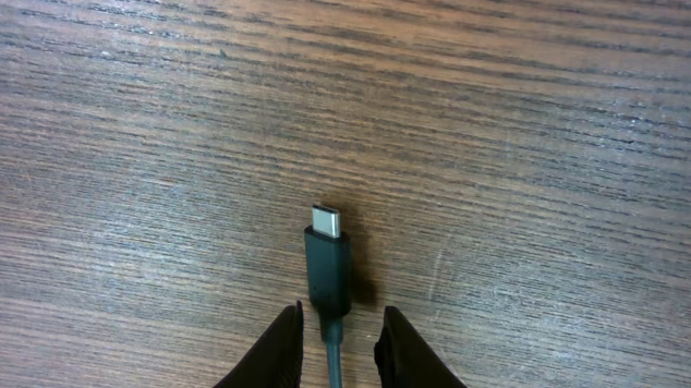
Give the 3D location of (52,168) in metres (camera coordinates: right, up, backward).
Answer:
(-0.076, 0.007, -0.090)

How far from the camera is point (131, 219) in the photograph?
9.5 cm

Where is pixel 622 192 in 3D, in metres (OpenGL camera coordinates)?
(0.066, 0.000, -0.084)

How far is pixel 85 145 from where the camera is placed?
0.09 m

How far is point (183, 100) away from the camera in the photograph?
0.267 ft

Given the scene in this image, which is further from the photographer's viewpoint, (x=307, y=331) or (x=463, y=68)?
(x=307, y=331)

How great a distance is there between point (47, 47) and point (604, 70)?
12.2 cm

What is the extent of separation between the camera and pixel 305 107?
8.0 cm

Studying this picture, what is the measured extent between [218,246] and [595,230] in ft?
0.32

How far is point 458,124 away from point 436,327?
0.06 meters

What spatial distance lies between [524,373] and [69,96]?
0.15 m

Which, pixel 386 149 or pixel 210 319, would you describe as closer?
pixel 386 149

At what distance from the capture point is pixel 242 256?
9.7 cm

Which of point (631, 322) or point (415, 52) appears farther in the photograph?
point (631, 322)

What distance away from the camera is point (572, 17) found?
7.1 cm

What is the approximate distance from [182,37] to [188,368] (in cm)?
10.2

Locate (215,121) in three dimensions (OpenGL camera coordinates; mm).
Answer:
(-31, 17, -83)

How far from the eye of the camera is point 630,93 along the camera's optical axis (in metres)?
0.07

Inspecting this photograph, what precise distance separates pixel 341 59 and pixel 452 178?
38 millimetres

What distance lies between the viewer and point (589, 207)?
0.09 meters

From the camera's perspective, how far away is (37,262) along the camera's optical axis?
10.2cm
